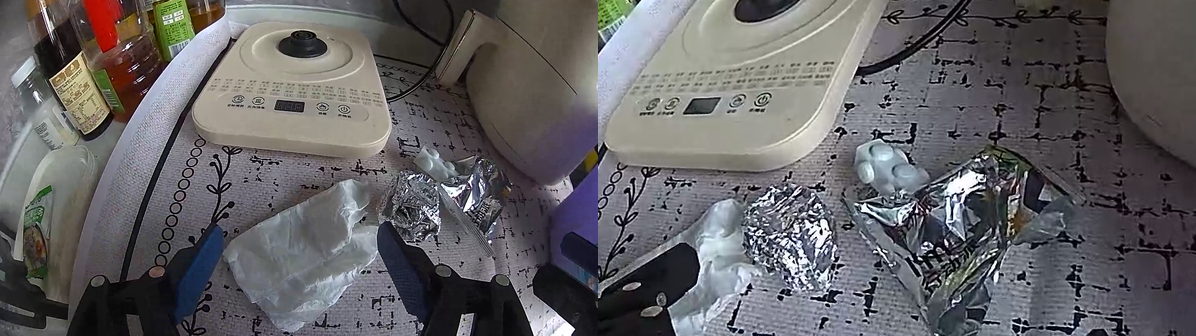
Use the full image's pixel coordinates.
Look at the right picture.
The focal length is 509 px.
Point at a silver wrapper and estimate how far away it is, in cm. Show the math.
Pixel: (964, 242)
Edges: (898, 280), (1047, 176)
Size in pixels = √((1047 - 898)² + (280 - 176)²) = 182 px
Physical size ≈ 7.3 cm
Distance from the camera = focal length × physical size / size in pixels = 509 × 7.3 / 182 = 20.4 cm
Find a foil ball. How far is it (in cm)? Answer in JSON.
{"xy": [794, 237], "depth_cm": 20.0}
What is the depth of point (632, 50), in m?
0.35
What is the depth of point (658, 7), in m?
0.37
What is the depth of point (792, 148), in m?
0.25
